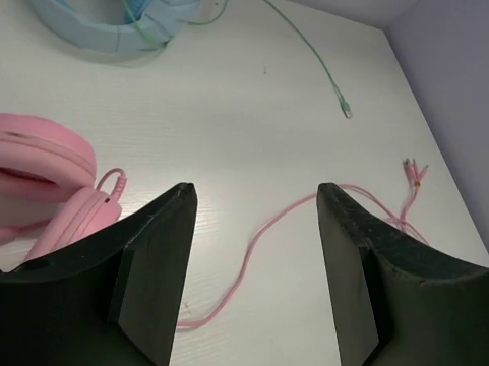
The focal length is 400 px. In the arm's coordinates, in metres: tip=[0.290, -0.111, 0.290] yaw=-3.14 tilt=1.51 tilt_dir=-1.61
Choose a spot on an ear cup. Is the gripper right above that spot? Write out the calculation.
Ear cup: pixel (21, 156)
Where the gripper would land: (79, 320)
Offset right in the image ≈ -0.084 m
Offset up in the image ≈ 0.085 m
Image right, in the arm's axes = (cos(yaw), sin(yaw)) = (cos(-3.14), sin(-3.14)) = (-1.000, -0.002)
Image up, in the arm's axes = (-sin(yaw), cos(yaw)) = (0.002, -1.000)
Move = offset right · image right + offset up · image up = -0.084 · (-1.000, -0.002) + 0.085 · (0.002, -1.000) = (0.084, -0.085) m
New position = tip + move = (0.290, -0.111) + (0.084, -0.085) = (0.374, -0.196) m
Length of the move = √(0.084² + (-0.085)²) = 0.120 m
Lined up (within 0.02 m)? 0.120 ≥ 0.02, so no
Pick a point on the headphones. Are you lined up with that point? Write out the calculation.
Headphones: pixel (164, 3)
Where the gripper would land: (79, 320)
Offset right in the image ≈ -0.010 m, after correcting for the viewing angle (in raw pixels, the point is right of the landing spot)
Offset up in the image ≈ 0.331 m
Image right, in the arm's axes = (cos(yaw), sin(yaw)) = (cos(-3.14), sin(-3.14)) = (-1.000, -0.002)
Image up, in the arm's axes = (-sin(yaw), cos(yaw)) = (0.002, -1.000)
Move = offset right · image right + offset up · image up = -0.010 · (-1.000, -0.002) + 0.331 · (0.002, -1.000) = (0.011, -0.331) m
New position = tip + move = (0.290, -0.111) + (0.011, -0.331) = (0.301, -0.442) m
Length of the move = √(0.011² + (-0.331)²) = 0.331 m
Lined up (within 0.02 m)? 0.331 ≥ 0.02, so no
